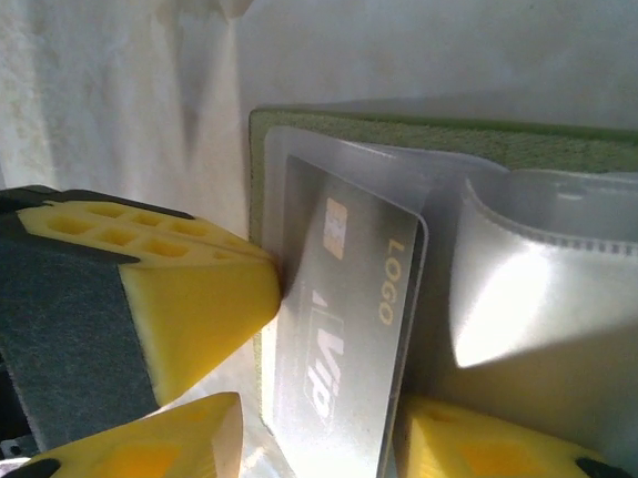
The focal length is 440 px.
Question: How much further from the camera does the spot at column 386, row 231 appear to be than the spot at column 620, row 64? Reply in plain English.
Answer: Estimated 21 millimetres.

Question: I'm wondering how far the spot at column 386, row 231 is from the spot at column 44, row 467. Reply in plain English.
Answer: Roughly 65 millimetres in a straight line.

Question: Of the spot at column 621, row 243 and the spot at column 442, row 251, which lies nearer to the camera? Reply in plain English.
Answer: The spot at column 621, row 243 is closer.

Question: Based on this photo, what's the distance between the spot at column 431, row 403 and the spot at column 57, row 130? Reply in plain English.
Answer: Around 296 millimetres.

